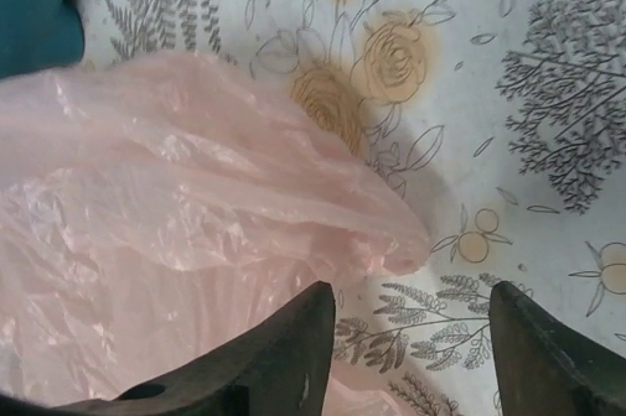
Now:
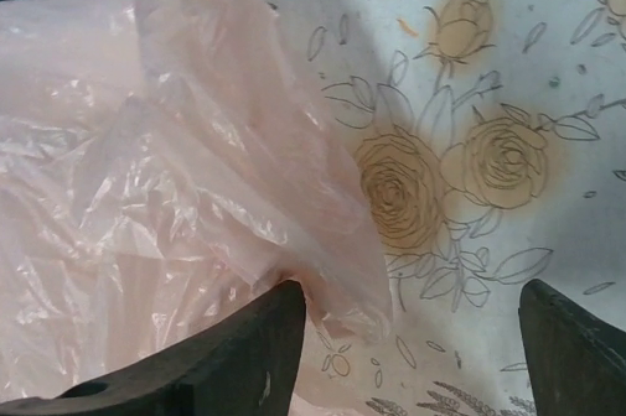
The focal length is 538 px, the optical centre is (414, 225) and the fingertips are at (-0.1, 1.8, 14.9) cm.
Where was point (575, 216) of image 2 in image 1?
[453, 88]
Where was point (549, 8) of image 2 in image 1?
out of view
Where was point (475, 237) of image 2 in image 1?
[386, 135]
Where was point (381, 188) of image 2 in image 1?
[314, 119]
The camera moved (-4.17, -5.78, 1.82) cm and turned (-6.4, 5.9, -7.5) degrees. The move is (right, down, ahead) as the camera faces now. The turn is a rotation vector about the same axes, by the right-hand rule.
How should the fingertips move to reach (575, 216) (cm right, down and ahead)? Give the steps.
Same point in image 1: (453, 88)
Lens distortion: small
With the camera's turn undone = (453, 88) rotated by (6.4, -5.9, 7.5) degrees = (420, 26)
Shift in y = 26 - 216 = -190 px
Pixels from centre = 26 - 225 = -199 px
Depth = (focal length * move down - pixels from centre * move ahead) / shift = (538 * (-5.78) - (-199) * 1.82) / (-190) = (-3109.64 - (-362.18)) / (-190) = -2747.46 / (-190) = 14.5 cm
Right of the camera = (x - centre x) * depth / focal length = (575 - 414) * 14.5 / 538 = 4.3 cm
Down from the camera = (y - centre y) * depth / focal length = (216 - 225) * 14.5 / 538 = -0.2 cm
From the fingertips = (right, down, depth) - fingertips = (4.3, -0.2, 14.5) - (-0.1, 1.8, 14.9) = (4.4, -2.0, -0.4) cm
Would the fingertips close on that exact spot? maybe
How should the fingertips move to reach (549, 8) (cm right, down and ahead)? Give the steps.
Same point in image 1: out of view, so can't triangulate
Depth ~ 13.6 cm
Right of the camera = (x - centre x) * depth / focal length = (549 - 414) * 13.6 / 538 = 3.4 cm
Down from the camera = (y - centre y) * depth / focal length = (8 - 225) * 13.6 / 538 = -5.5 cm
From the fingertips = (right, down, depth) - fingertips = (3.4, -5.5, 13.6) - (-0.1, 1.8, 14.9) = (3.5, -7.3, -1.3) cm
Would the fingertips close on that exact spot? no
